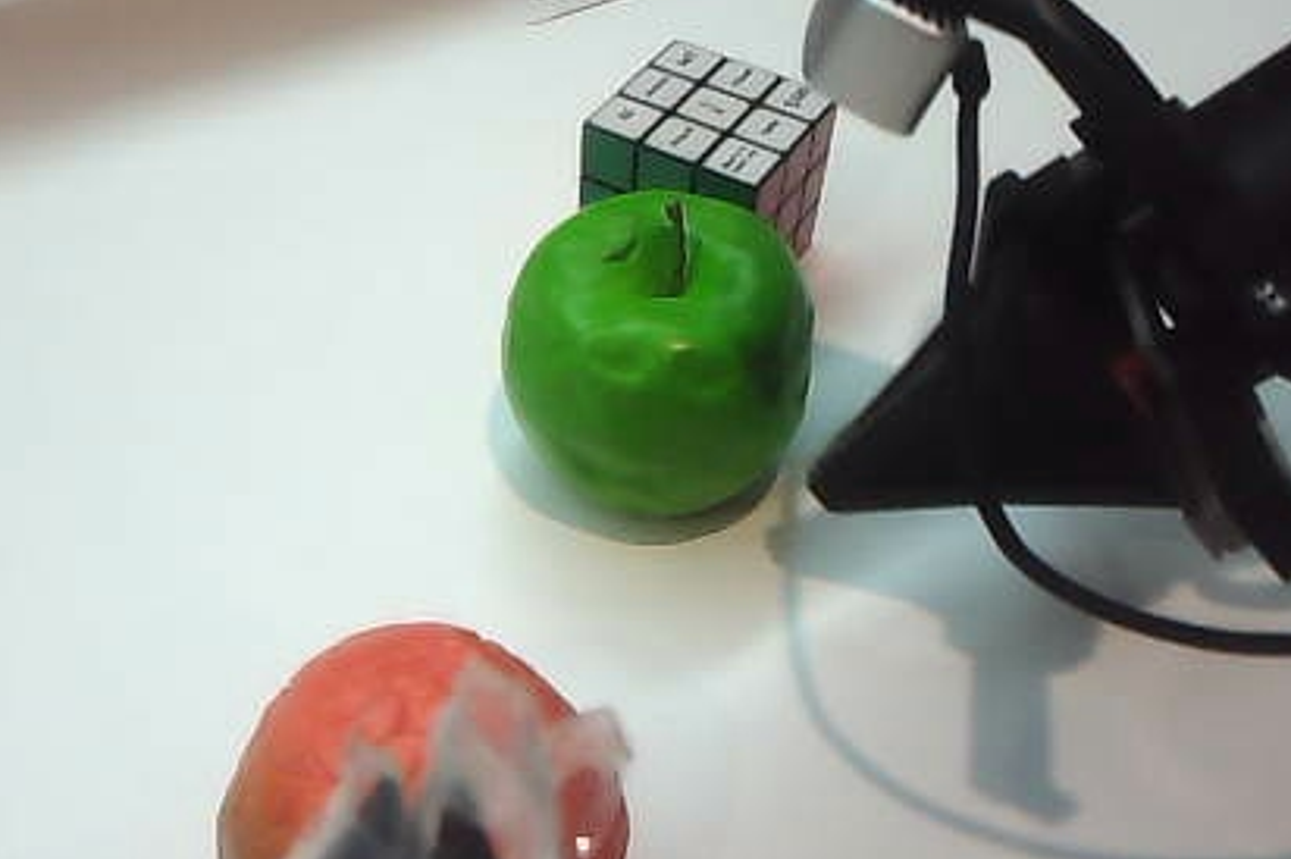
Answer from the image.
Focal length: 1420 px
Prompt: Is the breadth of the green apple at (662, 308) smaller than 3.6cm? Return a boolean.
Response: False

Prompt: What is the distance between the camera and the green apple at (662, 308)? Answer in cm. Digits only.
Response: 33.9

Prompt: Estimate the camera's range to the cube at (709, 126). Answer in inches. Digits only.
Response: 16.1

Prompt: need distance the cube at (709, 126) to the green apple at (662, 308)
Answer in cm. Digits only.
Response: 8.9

